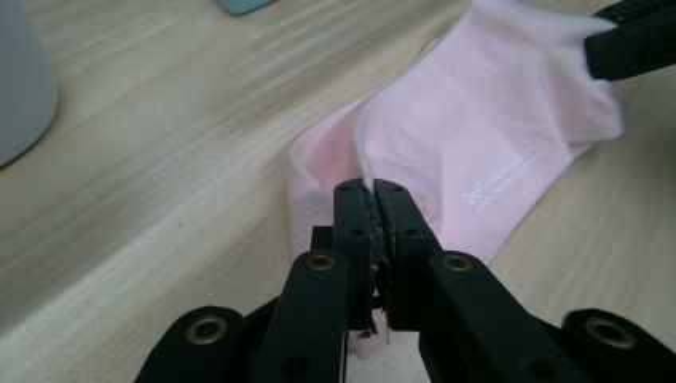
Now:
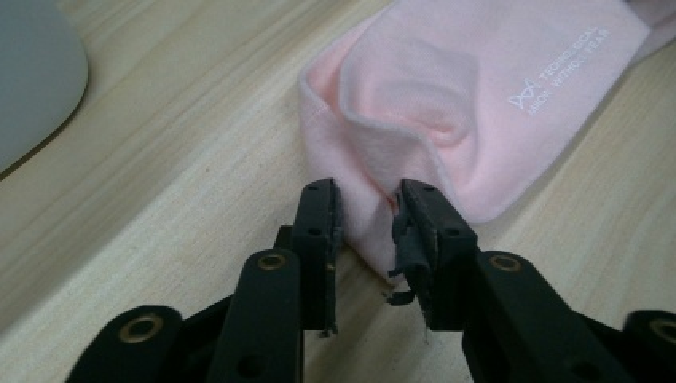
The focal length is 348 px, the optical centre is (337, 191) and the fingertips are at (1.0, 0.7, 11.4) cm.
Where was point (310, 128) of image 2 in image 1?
[298, 203]
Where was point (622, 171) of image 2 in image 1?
[537, 259]
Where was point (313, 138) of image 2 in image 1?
[301, 212]
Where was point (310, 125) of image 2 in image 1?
[299, 200]
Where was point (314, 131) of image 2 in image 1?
[303, 206]
